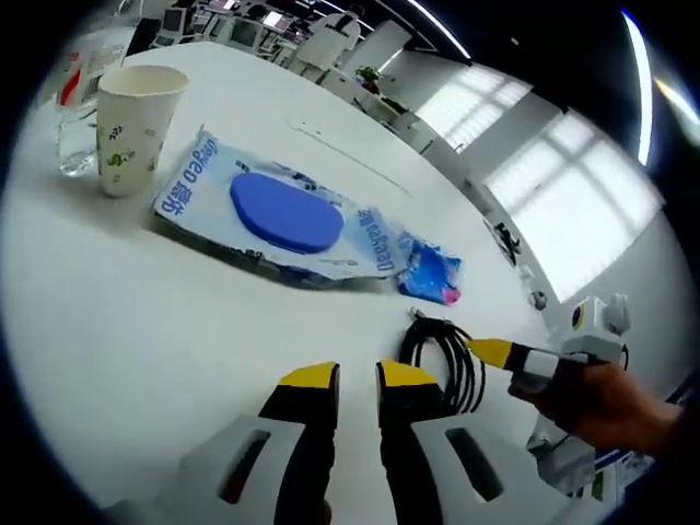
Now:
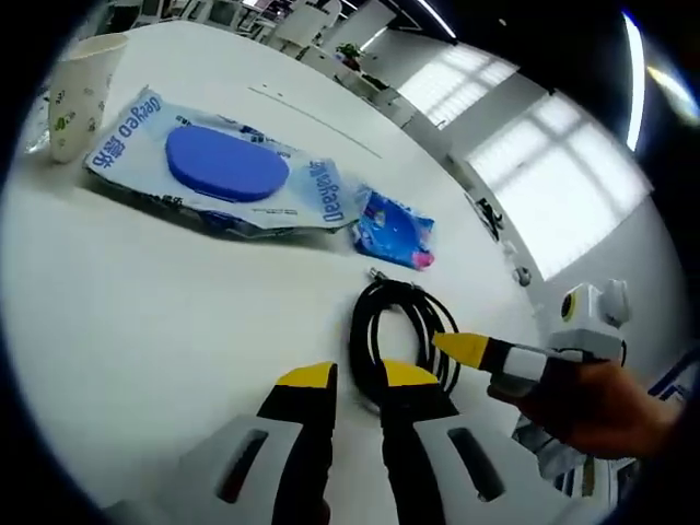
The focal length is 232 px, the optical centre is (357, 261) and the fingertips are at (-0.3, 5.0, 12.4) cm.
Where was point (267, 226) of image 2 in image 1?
[336, 278]
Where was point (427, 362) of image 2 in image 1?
[454, 388]
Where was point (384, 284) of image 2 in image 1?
[422, 321]
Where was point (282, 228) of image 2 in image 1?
[347, 278]
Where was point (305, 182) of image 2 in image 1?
[356, 230]
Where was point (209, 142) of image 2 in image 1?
[271, 191]
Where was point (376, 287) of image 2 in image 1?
[416, 324]
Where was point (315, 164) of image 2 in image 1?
[362, 212]
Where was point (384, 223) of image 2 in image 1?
[419, 265]
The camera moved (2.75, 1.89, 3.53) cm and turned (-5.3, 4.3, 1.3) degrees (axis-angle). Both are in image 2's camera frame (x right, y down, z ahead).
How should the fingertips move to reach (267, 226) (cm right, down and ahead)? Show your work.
In image 1: (336, 278)
Lens distortion: too large to triangulate
Depth ≈ 13.8 cm
Right of the camera ≈ -5.7 cm
Down from the camera ≈ -2.2 cm
Offset = (right, down, depth) - fingertips = (-5.7, -2.2, 13.8) - (-0.3, 5.0, 12.4) = (-5.4, -7.2, 1.4) cm
Would the fingertips close on that exact spot? no
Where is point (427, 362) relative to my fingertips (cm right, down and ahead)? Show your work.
In image 1: (454, 388)
Lens distortion: too large to triangulate
Depth ≈ 18.1 cm
Right of the camera ≈ 6.1 cm
Down from the camera ≈ 8.8 cm
Offset = (right, down, depth) - fingertips = (6.1, 8.8, 18.1) - (-0.3, 5.0, 12.4) = (6.4, 3.8, 5.7) cm
Would the fingertips close on that exact spot? no
